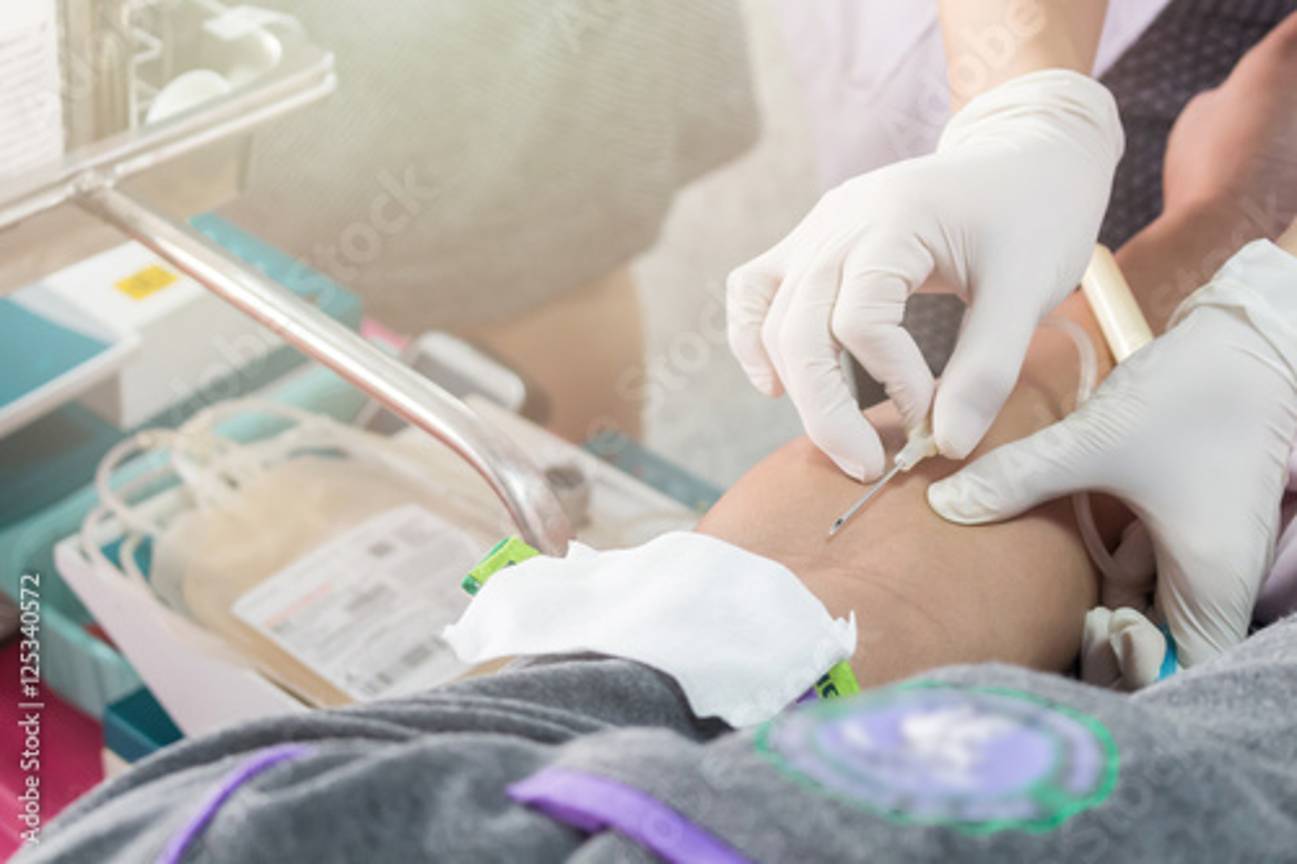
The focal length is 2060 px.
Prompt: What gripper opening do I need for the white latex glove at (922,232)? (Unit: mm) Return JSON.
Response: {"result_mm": 86}

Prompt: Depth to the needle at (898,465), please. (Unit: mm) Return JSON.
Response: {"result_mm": 712}

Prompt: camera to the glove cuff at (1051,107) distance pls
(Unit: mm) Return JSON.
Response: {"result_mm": 753}

